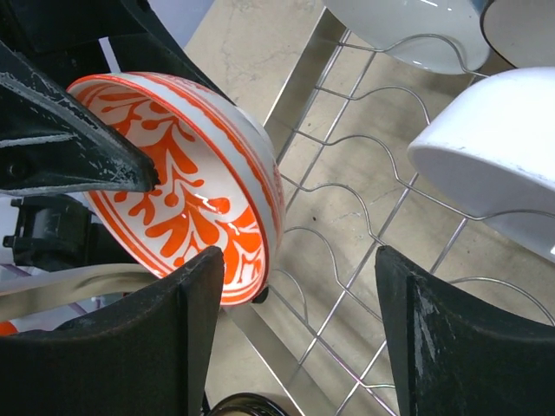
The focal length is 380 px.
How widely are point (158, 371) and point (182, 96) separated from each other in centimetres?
9.1

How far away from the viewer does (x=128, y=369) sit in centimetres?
7.0

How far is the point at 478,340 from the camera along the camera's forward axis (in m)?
0.060

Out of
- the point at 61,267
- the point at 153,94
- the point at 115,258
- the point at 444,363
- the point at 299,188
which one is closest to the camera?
the point at 444,363

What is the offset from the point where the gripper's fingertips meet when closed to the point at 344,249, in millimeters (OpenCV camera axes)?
(46, 16, 153)

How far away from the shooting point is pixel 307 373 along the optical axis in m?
0.298

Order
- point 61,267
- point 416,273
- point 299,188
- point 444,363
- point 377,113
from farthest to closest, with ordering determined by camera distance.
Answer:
point 61,267 → point 299,188 → point 377,113 → point 416,273 → point 444,363

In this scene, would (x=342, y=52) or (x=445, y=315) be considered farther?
(x=342, y=52)

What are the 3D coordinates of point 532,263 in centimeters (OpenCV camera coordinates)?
(14.7, 3.2, 20.6)

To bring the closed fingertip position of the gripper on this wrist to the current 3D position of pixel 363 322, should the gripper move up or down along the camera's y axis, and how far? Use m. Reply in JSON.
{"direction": "down", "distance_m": 0.067}

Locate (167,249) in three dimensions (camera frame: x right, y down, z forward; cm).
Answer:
(-5.7, 2.2, 20.0)

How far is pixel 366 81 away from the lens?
32.9cm

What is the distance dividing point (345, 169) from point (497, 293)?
155 mm

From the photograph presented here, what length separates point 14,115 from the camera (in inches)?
6.48

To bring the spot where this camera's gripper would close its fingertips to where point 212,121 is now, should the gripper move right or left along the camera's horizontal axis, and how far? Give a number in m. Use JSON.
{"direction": "left", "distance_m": 0.031}

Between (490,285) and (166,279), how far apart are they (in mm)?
197

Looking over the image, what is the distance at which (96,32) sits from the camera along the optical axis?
0.207m

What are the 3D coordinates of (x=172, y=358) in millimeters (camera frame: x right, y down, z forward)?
(-25, 37, 92)

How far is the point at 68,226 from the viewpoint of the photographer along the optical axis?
45.1 centimetres

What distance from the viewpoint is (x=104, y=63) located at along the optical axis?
22.1 centimetres

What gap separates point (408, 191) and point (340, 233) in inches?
2.62

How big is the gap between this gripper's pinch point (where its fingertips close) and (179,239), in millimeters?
78

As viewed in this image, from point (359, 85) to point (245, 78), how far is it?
7.13 inches

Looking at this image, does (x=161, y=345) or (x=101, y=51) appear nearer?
(x=161, y=345)

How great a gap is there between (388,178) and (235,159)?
0.617 feet

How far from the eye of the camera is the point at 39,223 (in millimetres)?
435

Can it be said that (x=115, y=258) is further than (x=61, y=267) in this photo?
Yes
